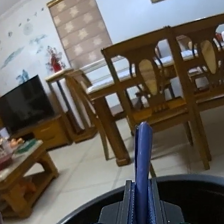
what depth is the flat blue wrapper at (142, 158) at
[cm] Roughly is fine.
12 cm
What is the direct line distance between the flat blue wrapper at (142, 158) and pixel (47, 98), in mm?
3573 mm
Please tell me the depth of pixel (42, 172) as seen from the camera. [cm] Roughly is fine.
243 cm
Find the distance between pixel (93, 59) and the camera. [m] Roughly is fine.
3.59 m
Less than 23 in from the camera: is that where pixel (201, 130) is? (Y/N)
N
